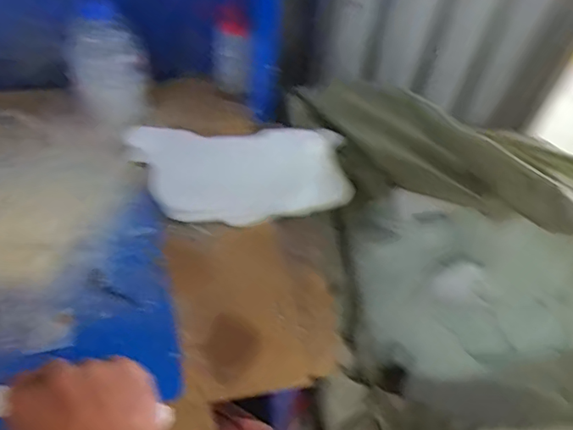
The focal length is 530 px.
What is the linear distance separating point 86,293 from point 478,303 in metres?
0.613

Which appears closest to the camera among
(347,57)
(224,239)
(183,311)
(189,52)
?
(183,311)

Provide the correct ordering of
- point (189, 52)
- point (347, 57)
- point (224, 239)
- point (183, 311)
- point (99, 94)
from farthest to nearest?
point (347, 57), point (189, 52), point (99, 94), point (224, 239), point (183, 311)

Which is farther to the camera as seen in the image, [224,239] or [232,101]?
[232,101]

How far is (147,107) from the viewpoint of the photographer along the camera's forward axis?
2.360 ft

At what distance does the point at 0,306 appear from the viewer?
561 mm

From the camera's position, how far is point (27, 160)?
688mm

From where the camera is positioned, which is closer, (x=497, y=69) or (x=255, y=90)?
(x=255, y=90)

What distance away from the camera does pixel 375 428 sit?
26.72 inches

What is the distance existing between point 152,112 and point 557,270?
65.2 centimetres

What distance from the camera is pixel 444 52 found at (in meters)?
0.895

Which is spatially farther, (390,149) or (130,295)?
(390,149)

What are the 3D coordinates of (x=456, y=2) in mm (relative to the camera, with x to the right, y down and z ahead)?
(262, -329, 818)

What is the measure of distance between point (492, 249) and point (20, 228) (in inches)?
27.05

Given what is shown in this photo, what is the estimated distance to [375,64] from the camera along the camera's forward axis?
0.892 meters

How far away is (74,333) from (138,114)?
1.010 feet

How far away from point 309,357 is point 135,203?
0.920 feet

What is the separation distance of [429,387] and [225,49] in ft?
2.029

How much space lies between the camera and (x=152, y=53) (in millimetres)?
737

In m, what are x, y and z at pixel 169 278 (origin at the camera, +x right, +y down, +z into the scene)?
(-0.134, 0.073, 0.606)

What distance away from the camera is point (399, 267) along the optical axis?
2.915 ft

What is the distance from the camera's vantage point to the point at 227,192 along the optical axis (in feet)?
2.141

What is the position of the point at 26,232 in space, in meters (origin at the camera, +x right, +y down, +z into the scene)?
(-0.306, 0.020, 0.624)
